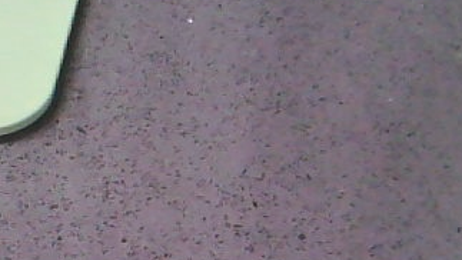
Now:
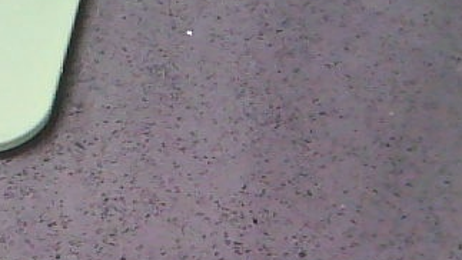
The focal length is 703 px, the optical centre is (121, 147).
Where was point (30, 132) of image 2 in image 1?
[32, 116]
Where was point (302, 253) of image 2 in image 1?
[302, 235]
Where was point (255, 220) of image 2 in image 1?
[255, 203]
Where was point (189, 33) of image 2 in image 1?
[190, 21]
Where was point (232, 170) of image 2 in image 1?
[232, 155]
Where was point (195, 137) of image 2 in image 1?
[196, 122]
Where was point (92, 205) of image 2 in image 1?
[93, 188]
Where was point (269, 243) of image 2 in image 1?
[269, 225]
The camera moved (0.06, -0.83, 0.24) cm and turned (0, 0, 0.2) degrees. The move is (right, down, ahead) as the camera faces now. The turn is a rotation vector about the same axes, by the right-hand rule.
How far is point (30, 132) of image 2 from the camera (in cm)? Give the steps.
Match in image 1: (32, 116)
Lens distortion: small
Without the rotation = (32, 116) rotated by (0, 0, -0.2) degrees = (32, 116)
Parallax in y = 116 − 132 = -16 px
Pixels from centre = 116 − 147 = -31 px
Depth = (focal length × move down − pixels from centre × move ahead) ÷ parallax = (703 × (-0.83) − (-31) × 0.24) ÷ (-16) = (-583.49 − (-7.44)) ÷ (-16) = -576.05 ÷ (-16) = 36.0 cm
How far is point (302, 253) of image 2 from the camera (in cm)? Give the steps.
Match in image 1: (302, 235)
Lens distortion: small
Without the rotation = (302, 235) rotated by (0, 0, -0.2) degrees = (302, 234)
Parallax in y = 234 − 253 = -19 px
Pixels from centre = 234 − 147 = 87 px
Depth = (focal length × move down − pixels from centre × move ahead) ÷ parallax = (703 × (-0.83) − 87 × 0.24) ÷ (-19) = (-583.49 − 20.88) ÷ (-19) = -604.37 ÷ (-19) = 31.8 cm
